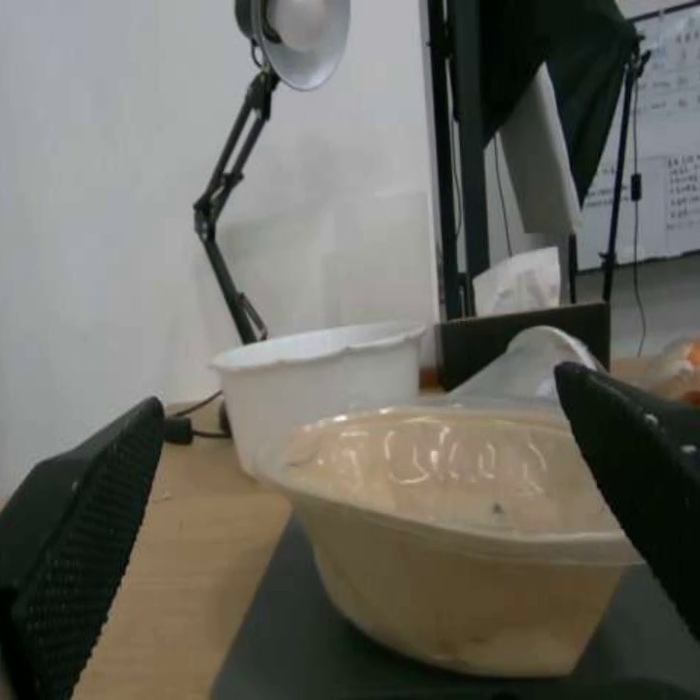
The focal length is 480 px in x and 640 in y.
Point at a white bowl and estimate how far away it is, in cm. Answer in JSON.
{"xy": [322, 383], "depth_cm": 39.7}
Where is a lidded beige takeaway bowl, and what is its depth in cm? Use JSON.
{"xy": [453, 544], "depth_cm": 16.2}
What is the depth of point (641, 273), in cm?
253.7
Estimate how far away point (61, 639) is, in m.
0.076
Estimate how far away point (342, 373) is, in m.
0.397
